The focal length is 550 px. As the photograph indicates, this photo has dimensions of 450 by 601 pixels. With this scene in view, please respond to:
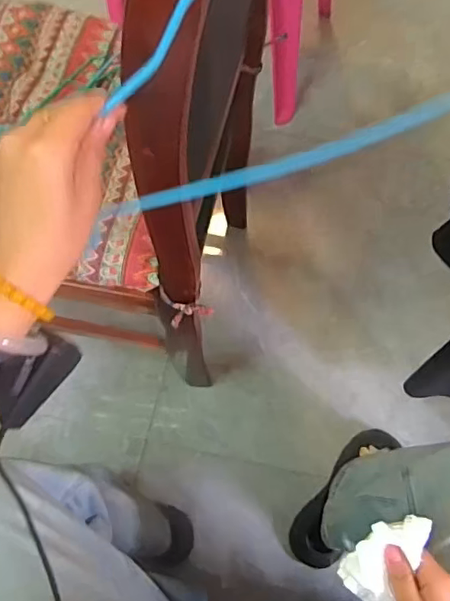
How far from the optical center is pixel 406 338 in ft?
3.886

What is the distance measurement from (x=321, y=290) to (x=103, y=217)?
0.639m

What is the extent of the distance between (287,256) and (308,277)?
68 mm

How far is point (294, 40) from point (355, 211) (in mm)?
399

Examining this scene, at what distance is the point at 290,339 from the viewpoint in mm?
1181

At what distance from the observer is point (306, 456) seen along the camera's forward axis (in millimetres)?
1051

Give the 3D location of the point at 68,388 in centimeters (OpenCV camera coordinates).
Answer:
(-31.0, 17.4, 108.7)

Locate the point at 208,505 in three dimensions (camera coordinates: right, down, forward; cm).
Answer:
(-3.1, 38.1, 100.7)

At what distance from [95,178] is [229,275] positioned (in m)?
0.911

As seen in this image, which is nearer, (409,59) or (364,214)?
(364,214)

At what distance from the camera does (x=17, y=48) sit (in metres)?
0.868

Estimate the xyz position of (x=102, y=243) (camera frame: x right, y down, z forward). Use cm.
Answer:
(-15.5, -7.2, 70.7)

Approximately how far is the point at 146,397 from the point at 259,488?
0.955 ft

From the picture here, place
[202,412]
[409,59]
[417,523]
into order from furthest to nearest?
[409,59], [202,412], [417,523]

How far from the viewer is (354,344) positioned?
1186 millimetres

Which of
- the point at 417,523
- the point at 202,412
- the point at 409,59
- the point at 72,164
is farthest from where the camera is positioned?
the point at 409,59

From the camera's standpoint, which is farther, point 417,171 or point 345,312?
point 417,171

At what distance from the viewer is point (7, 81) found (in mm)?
843

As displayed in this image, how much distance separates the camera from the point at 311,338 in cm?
118.7

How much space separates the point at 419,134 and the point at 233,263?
23.80 inches

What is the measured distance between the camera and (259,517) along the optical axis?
1.007 m

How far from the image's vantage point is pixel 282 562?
38.40 inches

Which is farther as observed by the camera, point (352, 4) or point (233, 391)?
point (352, 4)
